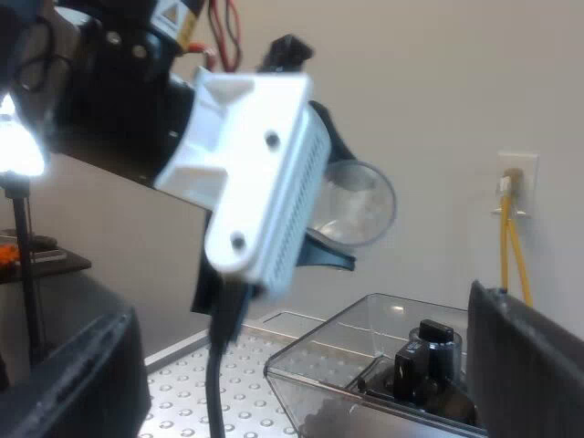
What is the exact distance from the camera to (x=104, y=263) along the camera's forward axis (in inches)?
64.41

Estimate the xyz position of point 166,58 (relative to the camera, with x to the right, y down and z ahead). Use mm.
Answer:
(-60, -77, 253)

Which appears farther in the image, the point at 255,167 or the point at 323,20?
the point at 323,20

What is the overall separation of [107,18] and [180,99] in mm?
45

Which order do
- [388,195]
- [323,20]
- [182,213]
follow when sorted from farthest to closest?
[182,213] → [323,20] → [388,195]

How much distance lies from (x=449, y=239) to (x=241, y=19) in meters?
0.672

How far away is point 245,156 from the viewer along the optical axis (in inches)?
8.94

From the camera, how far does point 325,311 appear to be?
4.293 ft

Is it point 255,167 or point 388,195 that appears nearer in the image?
point 255,167

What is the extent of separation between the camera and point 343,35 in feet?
3.762

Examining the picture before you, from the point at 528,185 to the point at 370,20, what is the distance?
44.4 cm

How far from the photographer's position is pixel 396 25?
3.562 ft

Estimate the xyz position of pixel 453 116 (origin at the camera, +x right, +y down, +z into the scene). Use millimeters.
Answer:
(291, -213, 1061)

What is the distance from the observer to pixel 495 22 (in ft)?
3.258

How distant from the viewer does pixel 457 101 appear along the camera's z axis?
1052 millimetres

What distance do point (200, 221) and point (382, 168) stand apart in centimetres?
51.1

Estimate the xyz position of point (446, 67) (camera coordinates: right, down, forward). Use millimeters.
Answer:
(274, -302, 1051)

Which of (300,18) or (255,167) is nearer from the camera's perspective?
(255,167)

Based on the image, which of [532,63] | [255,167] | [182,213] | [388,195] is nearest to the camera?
[255,167]

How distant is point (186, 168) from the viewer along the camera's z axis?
0.834 ft

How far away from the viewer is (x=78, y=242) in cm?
168.0

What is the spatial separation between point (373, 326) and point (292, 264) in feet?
0.657

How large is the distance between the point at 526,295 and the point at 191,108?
91.5 cm
